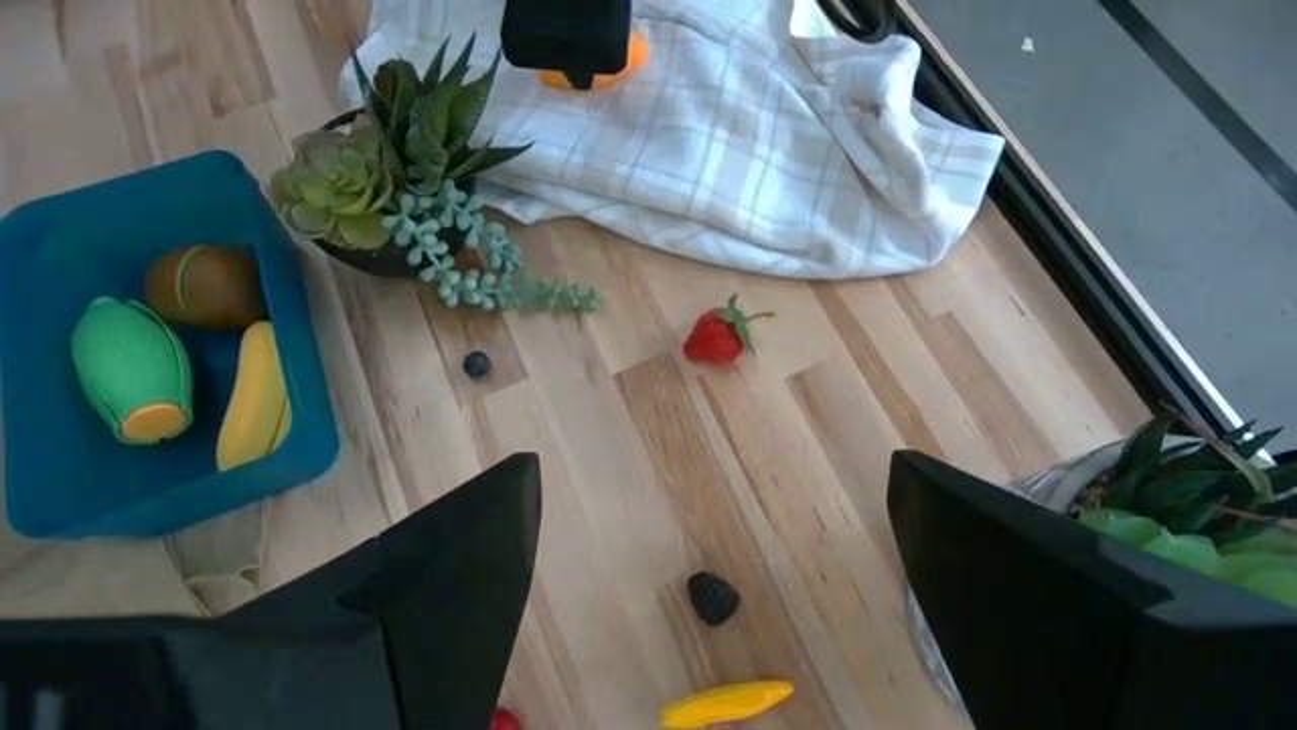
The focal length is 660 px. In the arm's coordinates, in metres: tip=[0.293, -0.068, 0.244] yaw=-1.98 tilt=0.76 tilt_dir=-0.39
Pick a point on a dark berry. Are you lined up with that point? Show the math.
Dark berry: at (710, 597)
Going straight down, the gripper lands at: (693, 592)
Gap right in the image ≈ 0.009 m
Gap up in the image ≈ -0.003 m
Image right, in the arm's axes = (cos(yaw), sin(yaw)) = (cos(-1.98), sin(-1.98)) = (-0.398, -0.917)
Image up, in the arm's axes = (-sin(yaw), cos(yaw)) = (0.917, -0.398)
Move = gap right × image right + gap up × image up = 0.009 × (-0.398, -0.917) + (-0.003) × (0.917, -0.398) = (-0.006, -0.007) m
New position = tip + move = (0.293, -0.068) + (-0.006, -0.007) = (0.287, -0.075) m
Distance to move = √((-0.006)² + (-0.007)²) = 0.009 m
Lined up (within 0.02 m)? 0.009 < 0.02, so yes
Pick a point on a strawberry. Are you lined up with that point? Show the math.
Strawberry: at (712, 335)
Going straight down, the gripper lands at: (693, 592)
Gap right in the image ≈ 0.013 m
Gap up in the image ≈ 0.136 m
Image right, in the arm's axes = (cos(yaw), sin(yaw)) = (cos(-1.98), sin(-1.98)) = (-0.398, -0.917)
Image up, in the arm's axes = (-sin(yaw), cos(yaw)) = (0.917, -0.398)
Move = gap right × image right + gap up × image up = 0.013 × (-0.398, -0.917) + 0.136 × (0.917, -0.398) = (0.120, -0.066) m
New position = tip + move = (0.293, -0.068) + (0.120, -0.066) = (0.413, -0.134) m
Distance to move = √(0.120² + (-0.066)²) = 0.137 m
Lined up (within 0.02 m)? 0.137 ≥ 0.02, so no
